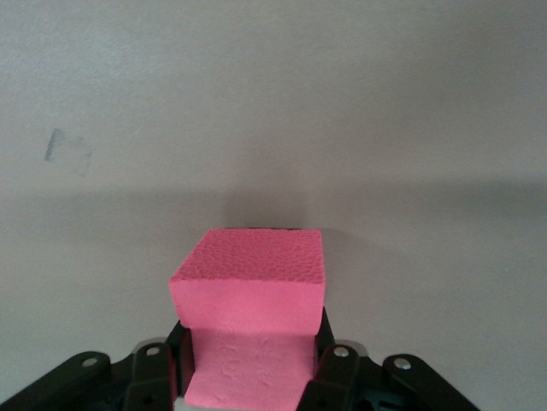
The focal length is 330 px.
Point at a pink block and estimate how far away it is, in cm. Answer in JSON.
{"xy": [248, 290], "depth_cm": 12.1}
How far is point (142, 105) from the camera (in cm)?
17.5
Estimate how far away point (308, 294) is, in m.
0.120
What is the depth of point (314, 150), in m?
0.176
